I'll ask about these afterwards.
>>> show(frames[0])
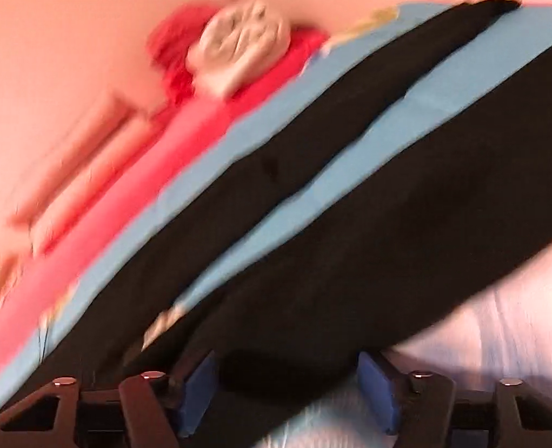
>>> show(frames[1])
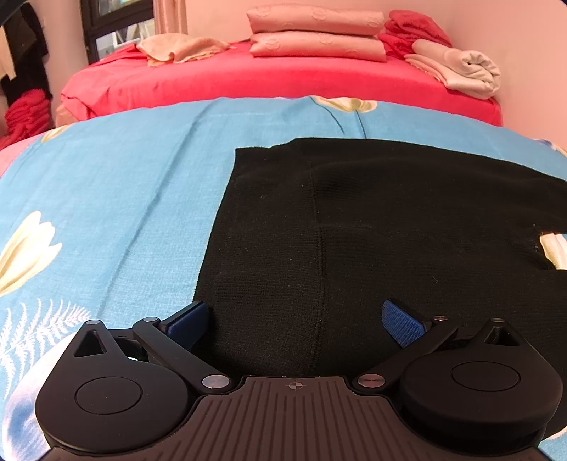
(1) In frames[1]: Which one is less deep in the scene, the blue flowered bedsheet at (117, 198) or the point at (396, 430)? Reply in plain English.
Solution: When the blue flowered bedsheet at (117, 198) and the point at (396, 430) are compared by distance to the camera, the closer is the point at (396, 430).
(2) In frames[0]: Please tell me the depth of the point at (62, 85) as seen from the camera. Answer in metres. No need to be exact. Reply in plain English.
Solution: The point at (62, 85) sits 1.39 m from the camera.
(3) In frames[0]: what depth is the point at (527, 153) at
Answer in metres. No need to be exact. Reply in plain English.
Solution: The distance from the camera to the point at (527, 153) is 0.17 m.
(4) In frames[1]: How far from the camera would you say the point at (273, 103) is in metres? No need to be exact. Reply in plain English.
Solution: The depth of the point at (273, 103) is 0.37 m.
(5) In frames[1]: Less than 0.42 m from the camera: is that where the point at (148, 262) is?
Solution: yes
